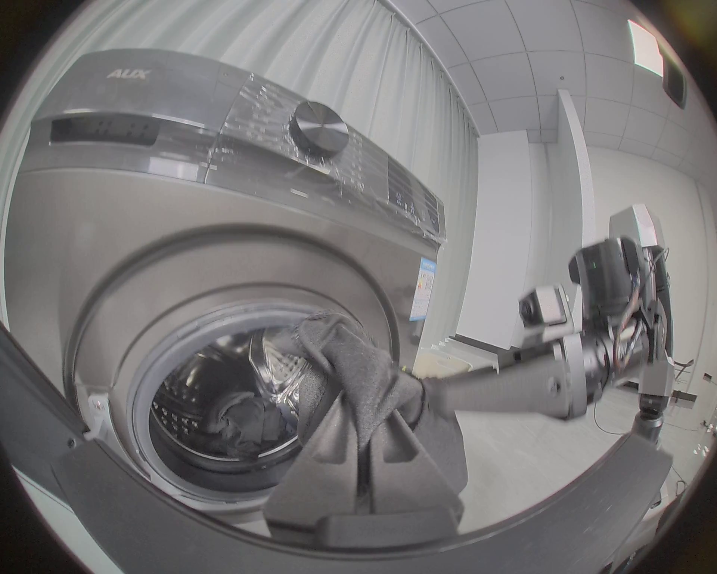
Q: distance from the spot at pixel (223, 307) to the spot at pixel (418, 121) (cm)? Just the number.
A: 169.0
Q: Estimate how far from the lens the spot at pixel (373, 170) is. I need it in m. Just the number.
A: 0.220
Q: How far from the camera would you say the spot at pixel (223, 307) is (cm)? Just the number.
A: 15.0
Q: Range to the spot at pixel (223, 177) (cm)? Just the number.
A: 12.1
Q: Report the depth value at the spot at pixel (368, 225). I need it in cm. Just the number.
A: 23.1
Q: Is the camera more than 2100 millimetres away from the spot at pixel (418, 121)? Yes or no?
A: No.
